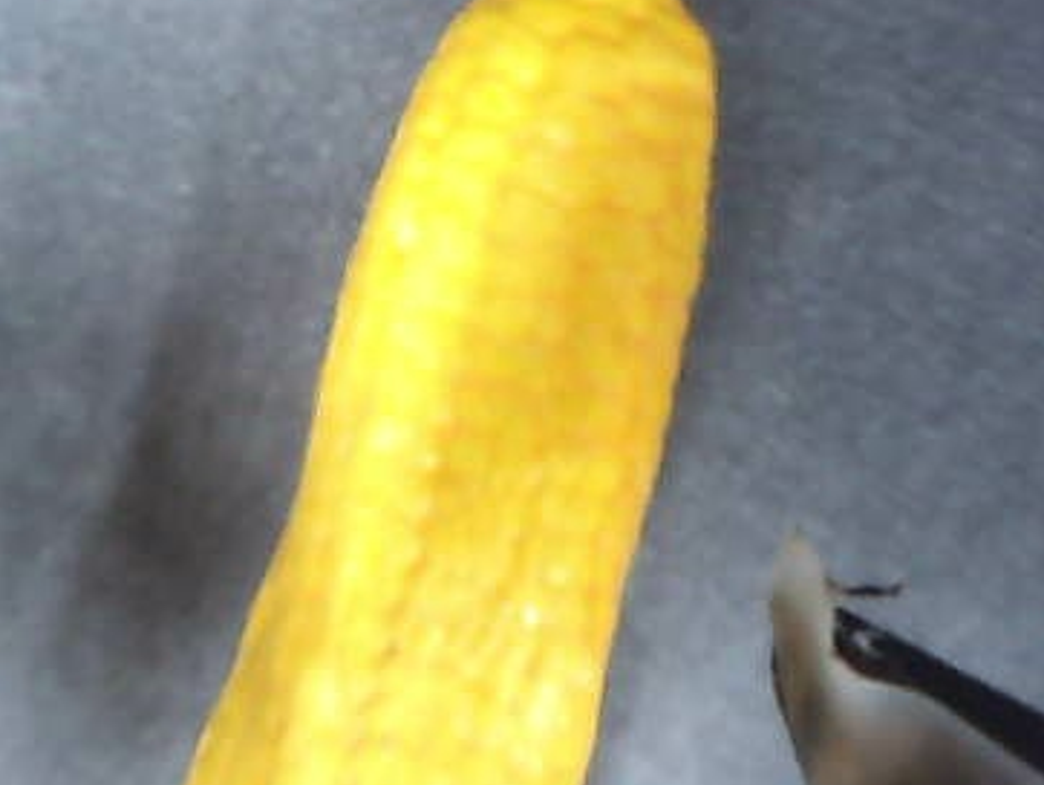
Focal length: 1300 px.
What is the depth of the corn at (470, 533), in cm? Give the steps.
Real size ≈ 3.2 cm
Edges: (301, 480), (620, 581)
Size in pixels = √((620 - 301)² + (581 - 480)²) = 335 px
Distance from the camera = focal length × real size / size in pixels = 1300 × 3.2 / 335 = 12.4 cm
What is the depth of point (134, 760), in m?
0.156
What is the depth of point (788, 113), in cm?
15.2
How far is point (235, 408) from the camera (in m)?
0.152
